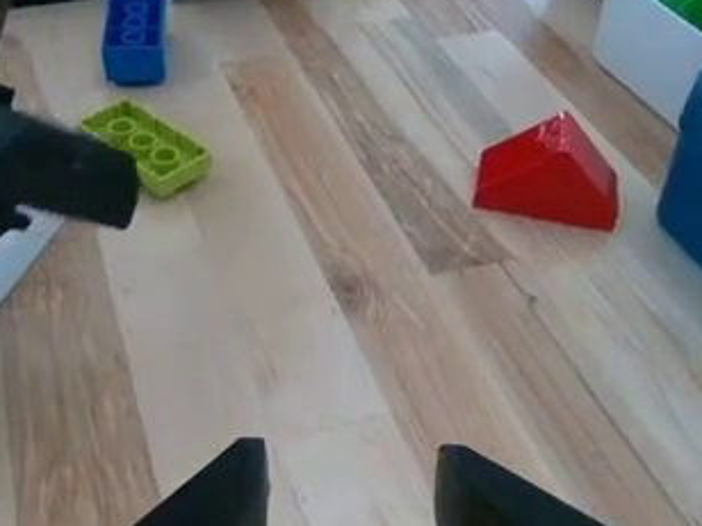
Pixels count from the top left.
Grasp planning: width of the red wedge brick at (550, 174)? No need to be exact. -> about 61 mm
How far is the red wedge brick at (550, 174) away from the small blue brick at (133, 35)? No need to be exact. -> about 229 mm
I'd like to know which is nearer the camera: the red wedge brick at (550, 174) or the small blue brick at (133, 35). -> the red wedge brick
